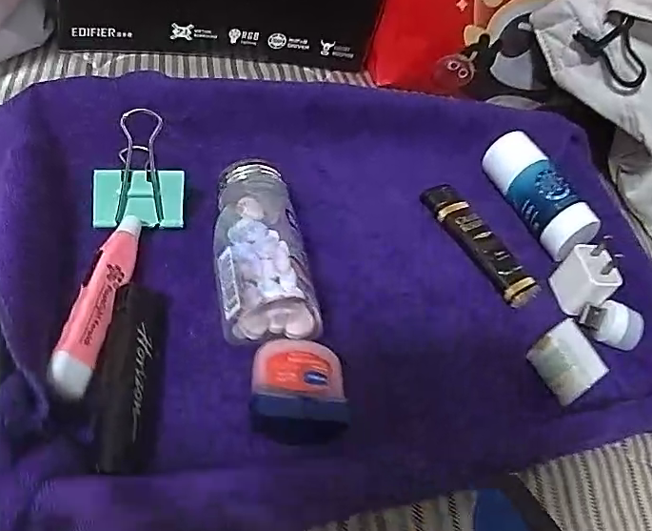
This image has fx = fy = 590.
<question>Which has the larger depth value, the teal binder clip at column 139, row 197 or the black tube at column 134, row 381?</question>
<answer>The teal binder clip.</answer>
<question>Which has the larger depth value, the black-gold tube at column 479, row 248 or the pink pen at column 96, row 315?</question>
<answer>The black-gold tube.</answer>
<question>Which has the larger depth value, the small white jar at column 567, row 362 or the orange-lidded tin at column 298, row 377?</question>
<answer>The small white jar.</answer>
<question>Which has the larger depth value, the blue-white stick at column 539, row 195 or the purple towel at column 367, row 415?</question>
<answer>The blue-white stick.</answer>
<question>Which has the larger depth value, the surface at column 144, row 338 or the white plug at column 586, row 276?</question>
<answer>The white plug at column 586, row 276.</answer>
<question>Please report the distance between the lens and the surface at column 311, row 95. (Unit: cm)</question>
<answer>31.2 cm.</answer>
